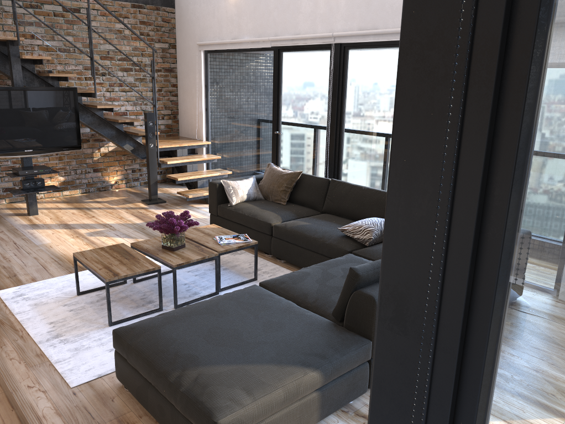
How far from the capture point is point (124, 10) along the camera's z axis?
22.9ft

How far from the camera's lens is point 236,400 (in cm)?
206

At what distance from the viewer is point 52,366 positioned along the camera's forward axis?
113 inches

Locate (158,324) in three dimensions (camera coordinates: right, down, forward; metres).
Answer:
(-0.67, 0.61, 2.63)

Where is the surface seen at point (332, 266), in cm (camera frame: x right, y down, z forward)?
(36, 39, 351)

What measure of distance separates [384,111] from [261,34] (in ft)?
6.80

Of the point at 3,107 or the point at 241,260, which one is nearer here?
the point at 241,260

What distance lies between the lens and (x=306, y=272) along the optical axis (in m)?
3.40

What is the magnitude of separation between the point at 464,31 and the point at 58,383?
2846 mm

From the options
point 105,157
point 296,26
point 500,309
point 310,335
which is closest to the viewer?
point 500,309

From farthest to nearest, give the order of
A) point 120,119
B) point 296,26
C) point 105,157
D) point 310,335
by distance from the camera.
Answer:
1. point 105,157
2. point 120,119
3. point 296,26
4. point 310,335

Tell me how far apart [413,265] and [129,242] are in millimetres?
4734

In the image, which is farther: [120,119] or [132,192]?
[132,192]

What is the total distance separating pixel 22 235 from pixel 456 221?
5.49 metres

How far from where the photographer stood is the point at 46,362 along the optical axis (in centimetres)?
292

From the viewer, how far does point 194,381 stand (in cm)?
217

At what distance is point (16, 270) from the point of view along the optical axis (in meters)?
4.28

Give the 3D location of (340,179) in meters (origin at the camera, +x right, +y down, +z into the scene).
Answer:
(0.67, -0.37, 5.64)

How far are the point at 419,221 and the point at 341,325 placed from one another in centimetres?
221

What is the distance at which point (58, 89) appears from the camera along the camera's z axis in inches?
224

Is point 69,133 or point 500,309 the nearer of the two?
point 500,309

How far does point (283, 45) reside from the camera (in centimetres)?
588

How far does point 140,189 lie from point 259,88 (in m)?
2.47
